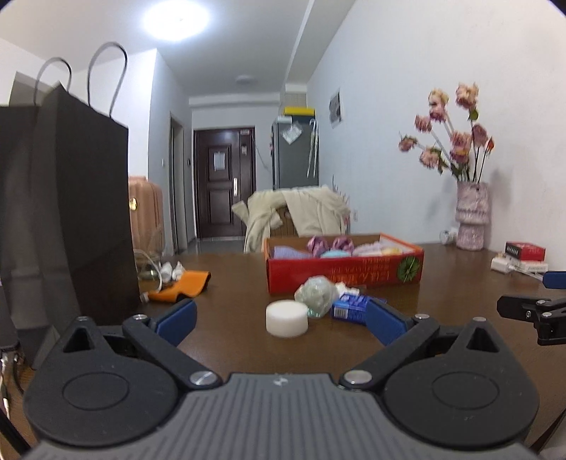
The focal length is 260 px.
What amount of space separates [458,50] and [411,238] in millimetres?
984

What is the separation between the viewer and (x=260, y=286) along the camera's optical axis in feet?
1.733

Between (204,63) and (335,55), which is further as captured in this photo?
(204,63)

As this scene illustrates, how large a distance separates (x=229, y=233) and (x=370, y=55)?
13.006ft

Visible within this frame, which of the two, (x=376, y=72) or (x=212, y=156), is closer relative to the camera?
(x=376, y=72)

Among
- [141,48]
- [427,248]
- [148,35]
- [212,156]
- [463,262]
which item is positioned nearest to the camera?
[463,262]

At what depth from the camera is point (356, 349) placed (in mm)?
300

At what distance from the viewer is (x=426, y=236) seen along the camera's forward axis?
1.158 m

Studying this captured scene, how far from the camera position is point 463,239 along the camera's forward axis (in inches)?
30.14

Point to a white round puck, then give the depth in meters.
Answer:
[286,317], 0.335 meters

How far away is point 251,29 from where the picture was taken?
85.70 inches

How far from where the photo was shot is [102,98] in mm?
2271

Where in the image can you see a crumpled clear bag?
(317,295)

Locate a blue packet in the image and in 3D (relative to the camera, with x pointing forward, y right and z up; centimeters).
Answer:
(350, 306), at (36.6, 9.8, -10.3)

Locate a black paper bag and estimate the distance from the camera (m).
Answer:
(63, 212), 0.192 m

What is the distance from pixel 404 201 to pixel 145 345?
1.485 meters

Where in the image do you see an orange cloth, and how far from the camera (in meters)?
(184, 284), 0.502 meters

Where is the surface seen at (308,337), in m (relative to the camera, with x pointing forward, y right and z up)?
(0.336, 0.035, -0.136)

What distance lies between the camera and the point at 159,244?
64.6 cm

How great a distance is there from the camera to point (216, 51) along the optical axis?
2.605 metres

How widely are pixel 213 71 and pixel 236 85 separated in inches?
25.22

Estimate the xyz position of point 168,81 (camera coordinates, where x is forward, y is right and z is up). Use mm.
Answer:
(2912, -1548, 2102)

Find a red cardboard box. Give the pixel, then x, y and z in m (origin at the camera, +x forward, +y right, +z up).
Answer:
[343,274], at (0.480, 0.113, -0.071)
